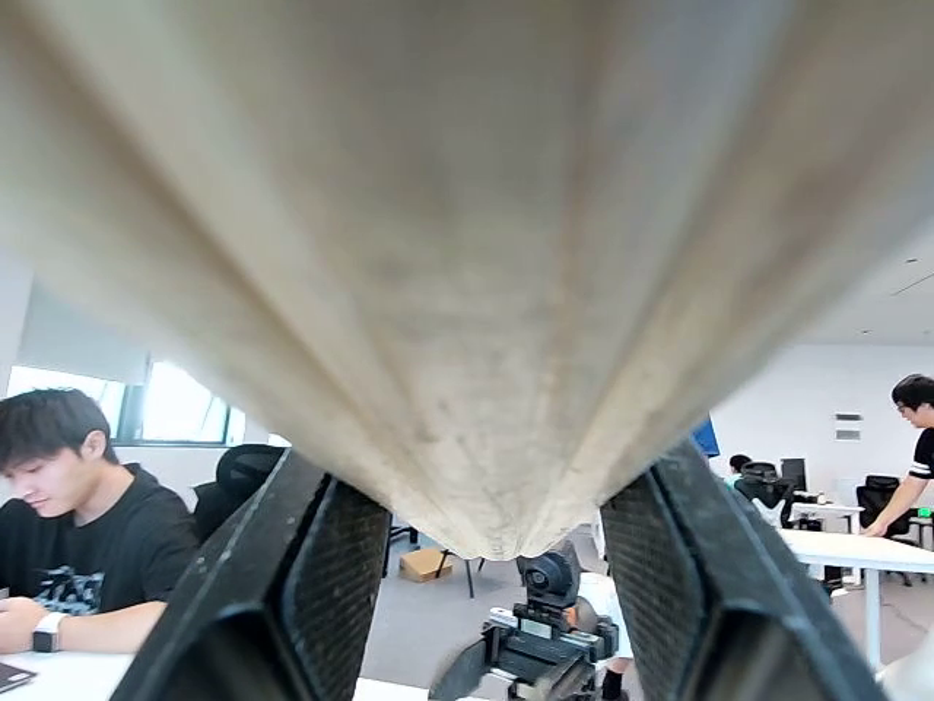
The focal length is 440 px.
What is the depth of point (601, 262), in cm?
4.0
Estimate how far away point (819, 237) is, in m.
0.041
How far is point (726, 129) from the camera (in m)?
0.035
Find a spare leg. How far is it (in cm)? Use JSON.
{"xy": [469, 263], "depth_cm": 3.9}
